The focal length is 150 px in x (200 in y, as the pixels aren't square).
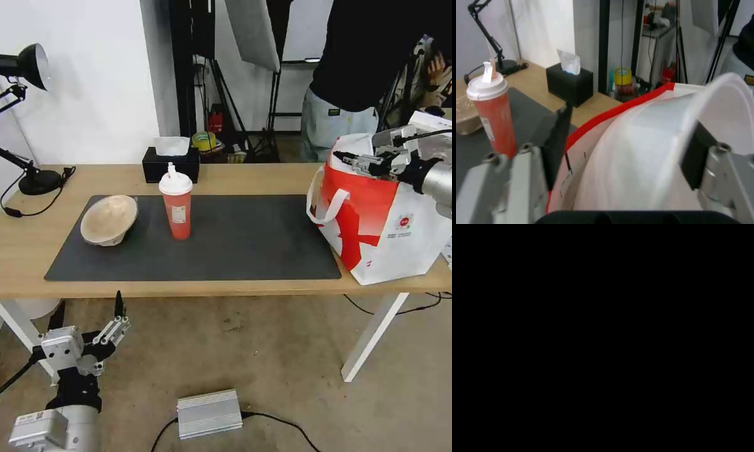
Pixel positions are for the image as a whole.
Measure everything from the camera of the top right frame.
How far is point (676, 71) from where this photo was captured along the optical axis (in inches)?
93.62

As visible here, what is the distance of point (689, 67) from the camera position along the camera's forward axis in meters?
2.604

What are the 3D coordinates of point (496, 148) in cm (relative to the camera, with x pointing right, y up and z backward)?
(-31.3, -7.8, -43.1)

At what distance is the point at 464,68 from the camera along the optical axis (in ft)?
3.713

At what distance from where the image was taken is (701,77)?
2.540m

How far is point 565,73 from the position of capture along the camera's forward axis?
0.706 metres

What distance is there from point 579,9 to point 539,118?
0.452m

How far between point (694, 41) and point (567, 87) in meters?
2.524

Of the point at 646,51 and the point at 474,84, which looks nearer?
the point at 474,84

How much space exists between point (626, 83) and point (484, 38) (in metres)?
1.186

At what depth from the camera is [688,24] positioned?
2.402 m

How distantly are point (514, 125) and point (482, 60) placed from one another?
3.252 feet

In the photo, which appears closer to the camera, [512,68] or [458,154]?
[458,154]

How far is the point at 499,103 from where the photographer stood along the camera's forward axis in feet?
1.280

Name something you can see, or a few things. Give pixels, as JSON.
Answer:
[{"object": "white bowl", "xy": [655, 149]}]

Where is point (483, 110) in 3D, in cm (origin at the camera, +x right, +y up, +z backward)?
(-30.6, 0.2, -37.3)

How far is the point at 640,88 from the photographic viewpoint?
1254 mm

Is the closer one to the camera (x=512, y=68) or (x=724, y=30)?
(x=512, y=68)
